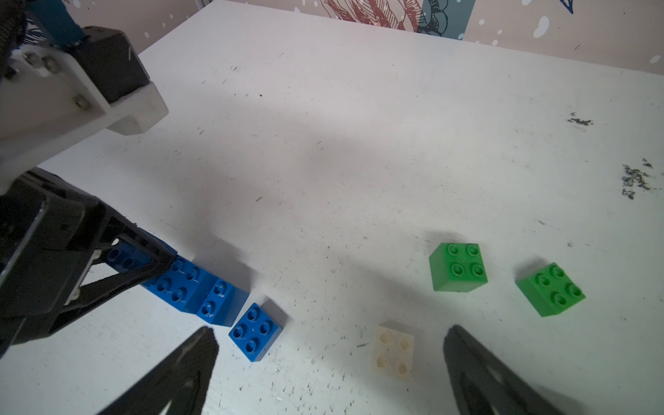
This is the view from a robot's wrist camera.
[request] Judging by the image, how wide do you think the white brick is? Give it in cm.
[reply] 3.2
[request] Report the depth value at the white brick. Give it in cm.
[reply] 18.5
